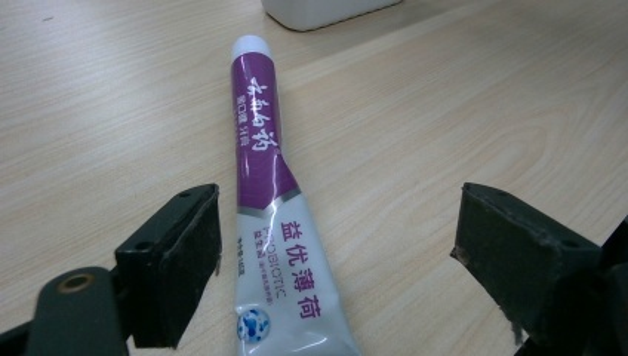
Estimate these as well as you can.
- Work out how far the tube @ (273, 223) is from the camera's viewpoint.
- The tube @ (273, 223) sits about 135 millimeters away.
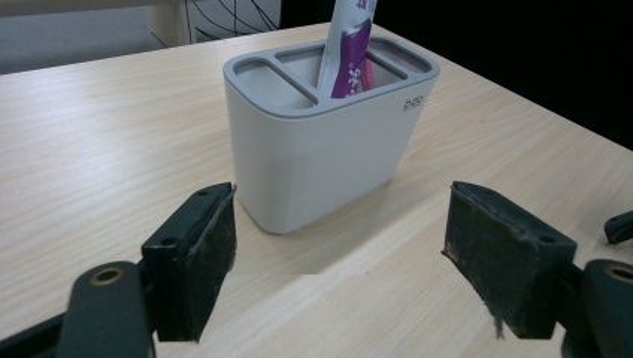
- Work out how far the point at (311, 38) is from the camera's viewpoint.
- The point at (311, 38) sits about 550 millimeters away.
